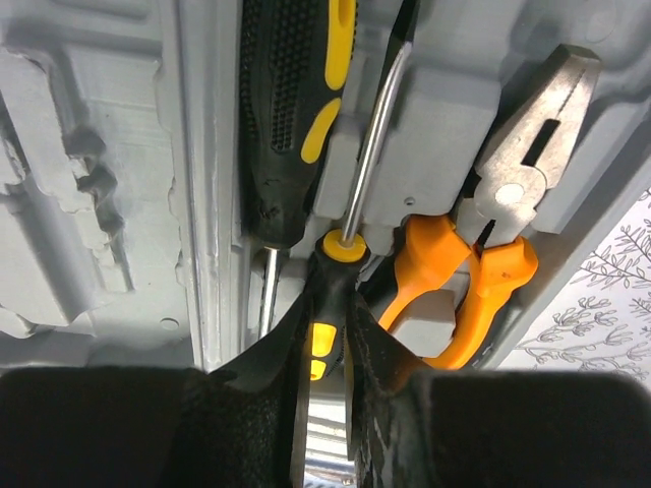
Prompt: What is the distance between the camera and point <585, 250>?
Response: 12.7 cm from the camera.

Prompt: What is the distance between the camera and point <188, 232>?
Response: 12.4 cm from the camera.

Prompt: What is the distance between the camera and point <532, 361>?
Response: 21.3 cm from the camera.

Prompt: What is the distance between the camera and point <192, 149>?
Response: 10.4 cm from the camera.

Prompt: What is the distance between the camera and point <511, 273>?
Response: 13.0 cm from the camera.

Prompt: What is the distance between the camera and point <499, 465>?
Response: 2.9 cm from the camera.

